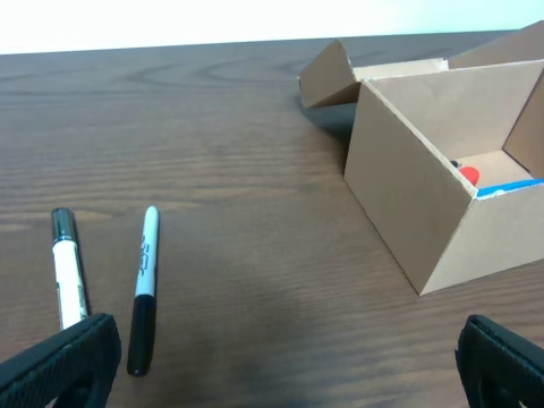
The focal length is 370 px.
Question: What is the distance between the camera and pixel x=235, y=36? Measure in millimetres. Tell me briefly.
Answer: The scene depth at pixel x=235, y=36 is 581 mm.

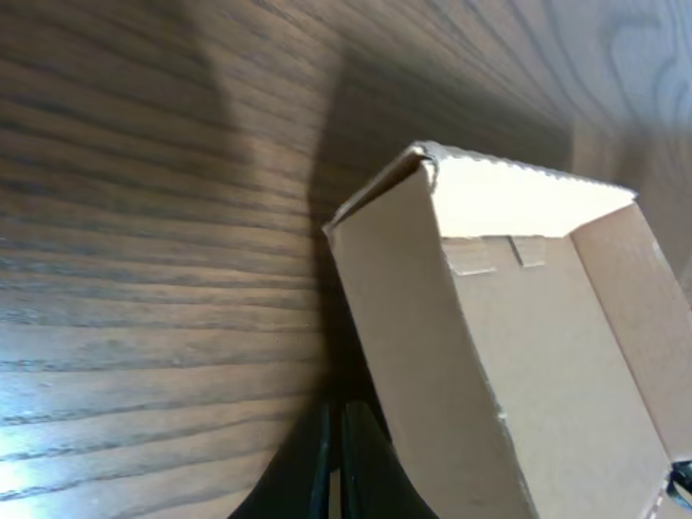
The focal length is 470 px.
Question: What is the distance between the camera and pixel x=500, y=346? Measure in millimetres. Tell me briefly.
Answer: The scene depth at pixel x=500, y=346 is 183 mm.

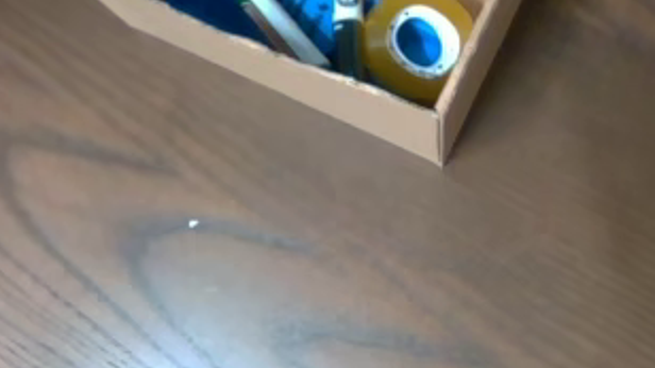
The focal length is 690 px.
Question: What is the distance between the camera and pixel x=653, y=3? Measure in millimetres. Tell me briefly.
Answer: The scene depth at pixel x=653, y=3 is 354 mm.

